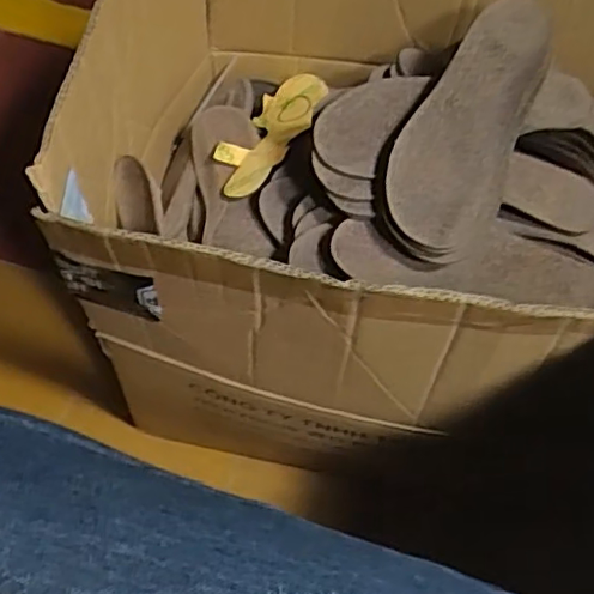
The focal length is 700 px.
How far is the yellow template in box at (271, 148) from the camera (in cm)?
72.2
